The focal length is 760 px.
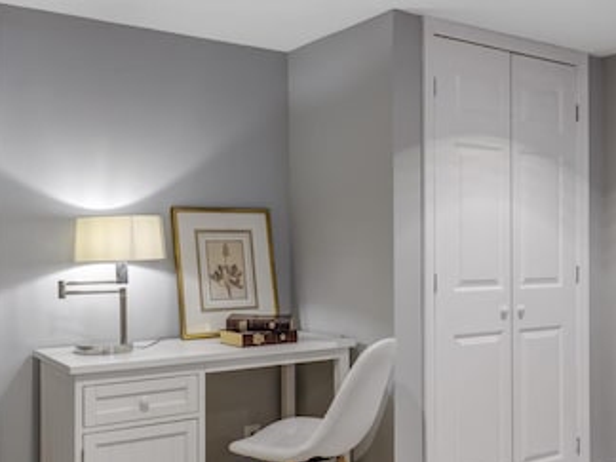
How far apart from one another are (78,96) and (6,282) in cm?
88

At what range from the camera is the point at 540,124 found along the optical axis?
381 cm

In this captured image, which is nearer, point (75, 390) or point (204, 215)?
point (75, 390)

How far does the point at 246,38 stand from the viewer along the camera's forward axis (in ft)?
12.4

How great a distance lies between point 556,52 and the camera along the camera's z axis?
152 inches

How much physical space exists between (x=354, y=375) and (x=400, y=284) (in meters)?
0.62

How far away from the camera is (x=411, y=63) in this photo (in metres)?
3.34

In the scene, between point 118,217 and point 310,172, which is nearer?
point 118,217

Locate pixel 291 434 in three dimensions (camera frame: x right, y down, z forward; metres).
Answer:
(-0.07, 0.85, 3.12)

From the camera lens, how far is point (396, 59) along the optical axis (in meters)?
3.29

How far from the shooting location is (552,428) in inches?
150

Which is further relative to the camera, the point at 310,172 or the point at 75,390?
the point at 310,172

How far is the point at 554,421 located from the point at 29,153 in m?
2.84

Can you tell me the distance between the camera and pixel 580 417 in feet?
12.9

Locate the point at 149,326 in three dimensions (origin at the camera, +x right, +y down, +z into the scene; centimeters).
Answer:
(-74, 44, 353)

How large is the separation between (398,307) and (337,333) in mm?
454

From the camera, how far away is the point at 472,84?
355cm

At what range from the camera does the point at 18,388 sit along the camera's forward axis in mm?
3184

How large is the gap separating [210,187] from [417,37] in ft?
4.04

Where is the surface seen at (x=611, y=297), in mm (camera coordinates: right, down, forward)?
(1649, 362, 4056)

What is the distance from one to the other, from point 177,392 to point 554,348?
1988 mm
